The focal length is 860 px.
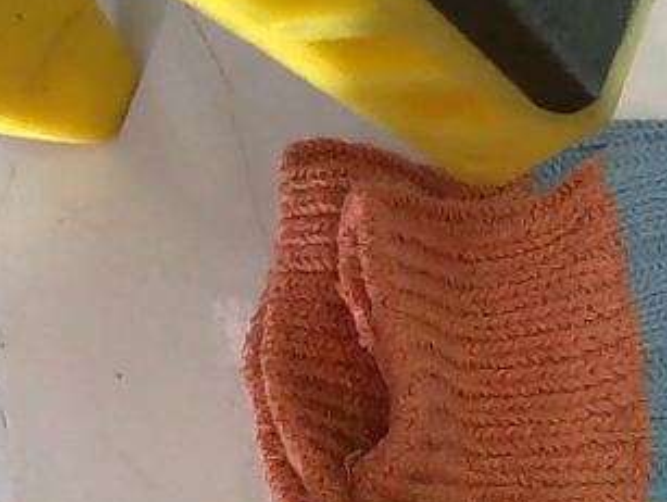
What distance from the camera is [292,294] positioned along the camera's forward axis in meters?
0.108

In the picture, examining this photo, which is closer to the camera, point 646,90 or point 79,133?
point 646,90

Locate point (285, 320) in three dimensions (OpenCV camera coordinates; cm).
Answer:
(-0.6, 0.9, 10.6)

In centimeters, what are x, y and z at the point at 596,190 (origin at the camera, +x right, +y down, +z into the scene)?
(3.5, -0.8, 11.2)

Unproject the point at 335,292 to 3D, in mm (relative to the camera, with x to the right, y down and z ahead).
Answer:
(0, 5, 106)

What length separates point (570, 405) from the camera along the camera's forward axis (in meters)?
0.104

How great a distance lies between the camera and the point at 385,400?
0.104 meters

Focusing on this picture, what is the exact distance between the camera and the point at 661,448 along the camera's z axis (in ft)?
0.334

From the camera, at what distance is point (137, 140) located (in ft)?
0.492

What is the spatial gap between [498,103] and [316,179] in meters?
0.046

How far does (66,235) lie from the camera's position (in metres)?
0.150

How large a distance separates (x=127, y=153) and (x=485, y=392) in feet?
0.260

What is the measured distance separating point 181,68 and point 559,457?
0.302 feet

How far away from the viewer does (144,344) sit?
0.137 metres

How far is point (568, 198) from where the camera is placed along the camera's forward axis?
0.366 ft

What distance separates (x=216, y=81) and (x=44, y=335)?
2.07 inches

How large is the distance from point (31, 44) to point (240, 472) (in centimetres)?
7.5

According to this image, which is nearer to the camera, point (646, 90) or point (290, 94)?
point (646, 90)

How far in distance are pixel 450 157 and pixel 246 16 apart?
3.5cm

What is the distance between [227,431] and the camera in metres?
0.128

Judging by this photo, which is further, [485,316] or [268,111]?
[268,111]
